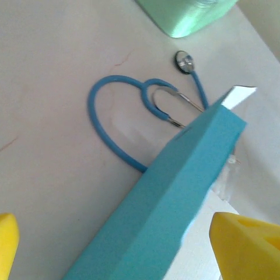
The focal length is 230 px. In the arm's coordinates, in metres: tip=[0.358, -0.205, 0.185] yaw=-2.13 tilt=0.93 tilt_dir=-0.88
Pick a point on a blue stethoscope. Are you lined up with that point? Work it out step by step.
Blue stethoscope: pixel (91, 110)
Spot straight below the gripper: (51, 234)
Gap right in the picture ≈ 0.037 m
Gap up in the picture ≈ 0.152 m
Picture right, in the arm's axes = (cos(yaw), sin(yaw)) = (cos(-2.13), sin(-2.13)) = (-0.531, -0.848)
Picture up, in the arm's axes = (-sin(yaw), cos(yaw)) = (0.848, -0.531)
Move = gap right × picture right + gap up × picture up = 0.037 × (-0.531, -0.848) + 0.152 × (0.848, -0.531) = (0.109, -0.112) m
Target = tip + move = (0.358, -0.205) + (0.109, -0.112) = (0.467, -0.317) m
Length of the move = √(0.109² + (-0.112)²) = 0.156 m
Lined up (within 0.02 m)? 0.156 ≥ 0.02, so no
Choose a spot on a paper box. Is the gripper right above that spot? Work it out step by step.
Paper box: pixel (174, 193)
Spot straight below the gripper: (51, 234)
Gap right in the picture ≈ 0.060 m
Gap up in the picture ≈ 0.023 m
Picture right, in the arm's axes = (cos(yaw), sin(yaw)) = (cos(-2.13), sin(-2.13)) = (-0.531, -0.848)
Picture up, in the arm's axes = (-sin(yaw), cos(yaw)) = (0.848, -0.531)
Move = gap right × picture right + gap up × picture up = 0.060 × (-0.531, -0.848) + 0.023 × (0.848, -0.531) = (-0.012, -0.063) m
Target = tip + move = (0.358, -0.205) + (-0.012, -0.063) = (0.346, -0.268) m
Length of the move = √((-0.012)² + (-0.063)²) = 0.064 m
Lined up (within 0.02 m)? 0.064 ≥ 0.02, so no
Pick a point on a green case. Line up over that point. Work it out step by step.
Green case: pixel (185, 14)
Spot straight below the gripper: (51, 234)
Gap right in the picture ≈ 0.183 m
Gap up in the picture ≈ 0.343 m
Picture right, in the arm's axes = (cos(yaw), sin(yaw)) = (cos(-2.13), sin(-2.13)) = (-0.531, -0.848)
Picture up, in the arm's axes = (-sin(yaw), cos(yaw)) = (0.848, -0.531)
Move = gap right × picture right + gap up × picture up = 0.183 × (-0.531, -0.848) + 0.343 × (0.848, -0.531) = (0.194, -0.337) m
Target = tip + move = (0.358, -0.205) + (0.194, -0.337) = (0.552, -0.542) m
Length of the move = √(0.194² + (-0.337)²) = 0.389 m
Lined up to begin with (within 0.02 m)? 0.389 ≥ 0.02, so no
